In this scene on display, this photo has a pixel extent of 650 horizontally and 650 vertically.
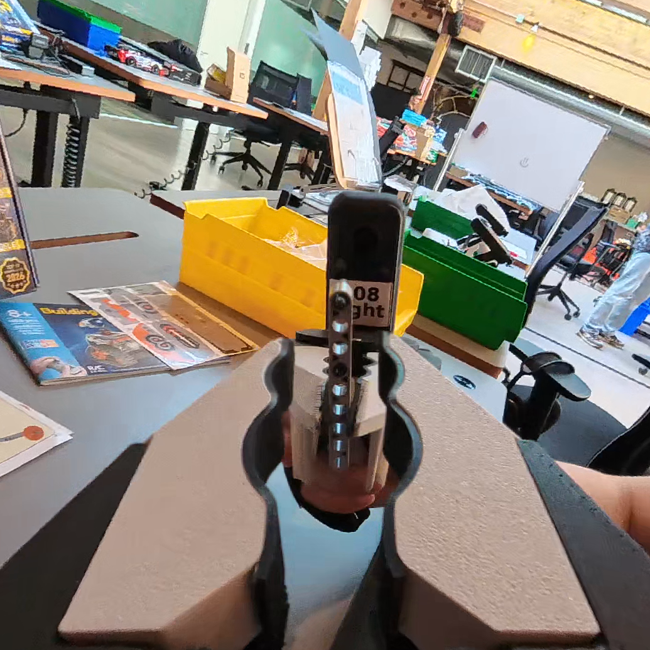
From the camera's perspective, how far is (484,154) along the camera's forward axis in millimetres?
3850

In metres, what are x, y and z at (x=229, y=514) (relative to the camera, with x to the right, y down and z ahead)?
(-0.015, 0.030, 0.077)

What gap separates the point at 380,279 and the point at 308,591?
204 millimetres

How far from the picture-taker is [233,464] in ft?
0.287

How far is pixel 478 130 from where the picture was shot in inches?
151.40

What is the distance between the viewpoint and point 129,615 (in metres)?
0.062

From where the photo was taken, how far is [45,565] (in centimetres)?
7.0

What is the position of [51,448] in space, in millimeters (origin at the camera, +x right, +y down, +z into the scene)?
(-187, 88, 346)

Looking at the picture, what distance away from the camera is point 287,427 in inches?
10.61

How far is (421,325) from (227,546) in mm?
854

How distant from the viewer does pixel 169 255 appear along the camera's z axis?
757 mm

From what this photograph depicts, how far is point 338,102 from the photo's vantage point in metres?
1.429

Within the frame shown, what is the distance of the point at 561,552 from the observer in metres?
0.068

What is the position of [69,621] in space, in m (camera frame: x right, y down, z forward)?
(-0.033, 0.039, 0.062)
